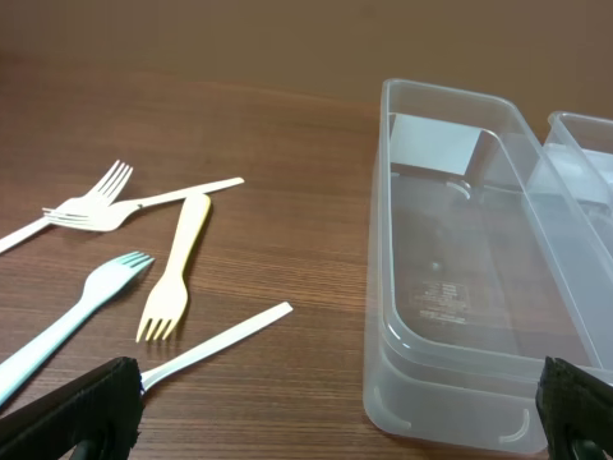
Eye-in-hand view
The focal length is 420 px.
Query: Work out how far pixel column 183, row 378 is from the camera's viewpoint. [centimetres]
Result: About 25.4 centimetres.
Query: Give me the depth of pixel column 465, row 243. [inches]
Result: That's 14.7 inches.
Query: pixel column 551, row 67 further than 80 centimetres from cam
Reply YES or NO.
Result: NO
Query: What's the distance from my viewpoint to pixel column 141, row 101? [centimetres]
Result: Pixel column 141, row 101 sits about 52.6 centimetres away.
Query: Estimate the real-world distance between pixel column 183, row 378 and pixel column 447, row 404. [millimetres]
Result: Close to 153 millimetres.
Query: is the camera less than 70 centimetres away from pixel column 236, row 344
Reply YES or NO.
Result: YES
